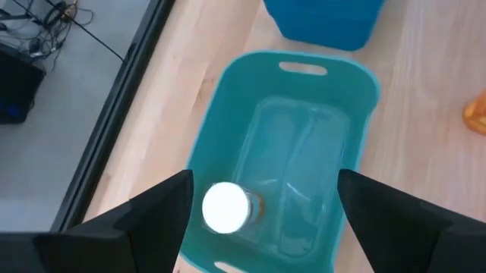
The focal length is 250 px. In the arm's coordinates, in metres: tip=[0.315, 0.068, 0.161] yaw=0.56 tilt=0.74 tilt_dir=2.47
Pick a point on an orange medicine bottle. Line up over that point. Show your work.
Orange medicine bottle: pixel (471, 109)
Where the gripper would land: (302, 207)
Gap right in the picture ~ 0.165 m
Gap up in the picture ~ 0.083 m
Picture right, in the arm's axes = (cos(yaw), sin(yaw)) = (cos(0.56), sin(0.56)) = (0.847, 0.531)
Picture up, in the arm's axes = (-sin(yaw), cos(yaw)) = (-0.531, 0.847)
Move = gap right * picture right + gap up * picture up = 0.165 * (0.847, 0.531) + 0.083 * (-0.531, 0.847) = (0.096, 0.158) m
Target = tip + move = (0.315, 0.068) + (0.096, 0.158) = (0.411, 0.226) m
Length of the move = sqrt(0.096**2 + 0.158**2) = 0.185 m
Lined up before moving (within 0.02 m)? 0.185 >= 0.02, so no
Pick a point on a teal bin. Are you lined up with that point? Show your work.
Teal bin: pixel (282, 133)
Where the gripper would land: (302, 207)
Gap right in the picture ~ -0.015 m
Gap up in the picture ~ 0.083 m
Picture right, in the arm's axes = (cos(yaw), sin(yaw)) = (cos(0.56), sin(0.56)) = (0.847, 0.531)
Picture up, in the arm's axes = (-sin(yaw), cos(yaw)) = (-0.531, 0.847)
Move = gap right * picture right + gap up * picture up = -0.015 * (0.847, 0.531) + 0.083 * (-0.531, 0.847) = (-0.057, 0.062) m
Target = tip + move = (0.315, 0.068) + (-0.057, 0.062) = (0.258, 0.130) m
Length of the move = sqrt((-0.057)**2 + 0.062**2) = 0.084 m
Lined up (within 0.02 m)? 0.084 >= 0.02, so no
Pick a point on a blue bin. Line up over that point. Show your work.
Blue bin: pixel (328, 23)
Where the gripper would land: (302, 207)
Gap right in the picture ~ 0.047 m
Gap up in the picture ~ 0.179 m
Picture right, in the arm's axes = (cos(yaw), sin(yaw)) = (cos(0.56), sin(0.56)) = (0.847, 0.531)
Picture up, in the arm's axes = (-sin(yaw), cos(yaw)) = (-0.531, 0.847)
Move = gap right * picture right + gap up * picture up = 0.047 * (0.847, 0.531) + 0.179 * (-0.531, 0.847) = (-0.055, 0.177) m
Target = tip + move = (0.315, 0.068) + (-0.055, 0.177) = (0.260, 0.245) m
Length of the move = sqrt((-0.055)**2 + 0.177**2) = 0.185 m
Lined up before moving (within 0.02 m)? 0.185 >= 0.02, so no
